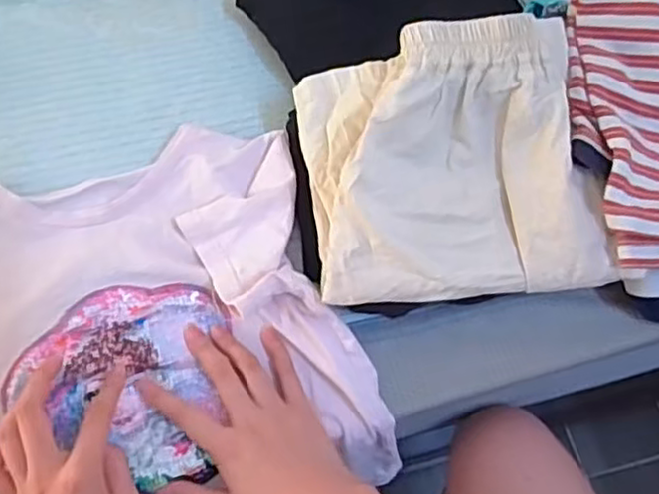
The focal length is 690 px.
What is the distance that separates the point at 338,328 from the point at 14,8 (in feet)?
1.454

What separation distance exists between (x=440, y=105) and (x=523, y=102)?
5.5 cm

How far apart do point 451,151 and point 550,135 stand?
0.216 ft

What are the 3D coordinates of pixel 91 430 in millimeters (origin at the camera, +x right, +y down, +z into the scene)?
(-153, 115, 453)

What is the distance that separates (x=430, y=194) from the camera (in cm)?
46.5

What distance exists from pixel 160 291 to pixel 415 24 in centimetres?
27.3

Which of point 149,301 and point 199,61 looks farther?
point 199,61

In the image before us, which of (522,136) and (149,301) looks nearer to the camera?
(522,136)

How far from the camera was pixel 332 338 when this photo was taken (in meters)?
0.498

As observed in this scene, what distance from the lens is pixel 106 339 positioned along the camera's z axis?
1.669 feet

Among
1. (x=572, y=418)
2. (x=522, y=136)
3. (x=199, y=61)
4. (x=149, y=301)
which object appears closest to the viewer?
(x=522, y=136)

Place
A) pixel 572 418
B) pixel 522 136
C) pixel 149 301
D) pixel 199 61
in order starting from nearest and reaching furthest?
pixel 522 136, pixel 149 301, pixel 199 61, pixel 572 418

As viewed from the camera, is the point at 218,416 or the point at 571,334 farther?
the point at 571,334

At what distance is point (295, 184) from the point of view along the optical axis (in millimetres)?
537

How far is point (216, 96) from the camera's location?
59.3cm

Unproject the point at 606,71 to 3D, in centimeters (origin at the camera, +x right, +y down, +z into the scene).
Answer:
(20.0, -12.8, 48.8)

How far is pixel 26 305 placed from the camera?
0.511m

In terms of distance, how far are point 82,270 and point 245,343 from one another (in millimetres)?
135

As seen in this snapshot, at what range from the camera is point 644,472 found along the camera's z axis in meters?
1.023

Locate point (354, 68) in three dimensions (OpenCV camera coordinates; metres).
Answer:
(0.019, -0.138, 0.514)

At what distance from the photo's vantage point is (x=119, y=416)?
0.496 meters

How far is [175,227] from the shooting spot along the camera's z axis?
0.529 meters
